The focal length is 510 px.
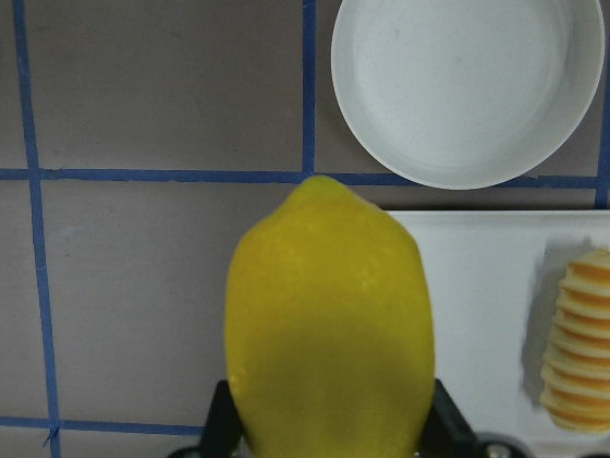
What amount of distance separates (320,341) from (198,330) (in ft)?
1.16

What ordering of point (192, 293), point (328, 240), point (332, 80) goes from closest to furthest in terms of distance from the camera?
point (328, 240), point (332, 80), point (192, 293)

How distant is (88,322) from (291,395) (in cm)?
38.7

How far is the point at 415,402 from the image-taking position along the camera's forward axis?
13.0 centimetres

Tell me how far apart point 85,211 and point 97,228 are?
18 millimetres

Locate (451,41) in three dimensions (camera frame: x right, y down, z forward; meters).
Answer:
(0.113, -0.145, 0.395)

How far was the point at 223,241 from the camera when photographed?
43.7cm

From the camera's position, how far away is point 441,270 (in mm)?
431

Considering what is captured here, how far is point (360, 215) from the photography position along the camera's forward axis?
0.13 m

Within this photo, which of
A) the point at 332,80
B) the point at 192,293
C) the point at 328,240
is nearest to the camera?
the point at 328,240

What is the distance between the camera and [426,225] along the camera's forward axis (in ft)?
1.39

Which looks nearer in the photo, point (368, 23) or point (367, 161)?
point (368, 23)

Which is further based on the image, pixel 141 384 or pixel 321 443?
pixel 141 384

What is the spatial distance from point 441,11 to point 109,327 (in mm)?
387

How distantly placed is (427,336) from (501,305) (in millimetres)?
334

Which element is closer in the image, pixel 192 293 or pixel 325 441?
pixel 325 441

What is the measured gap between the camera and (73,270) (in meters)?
0.45

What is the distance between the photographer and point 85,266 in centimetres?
44.6

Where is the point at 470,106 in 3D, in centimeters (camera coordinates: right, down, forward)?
(13.0, -9.7, 40.4)

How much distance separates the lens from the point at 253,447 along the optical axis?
136mm

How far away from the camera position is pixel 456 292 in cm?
43.4

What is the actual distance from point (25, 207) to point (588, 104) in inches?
18.24

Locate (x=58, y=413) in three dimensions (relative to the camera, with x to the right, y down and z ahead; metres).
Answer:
(-0.235, 0.176, 0.477)
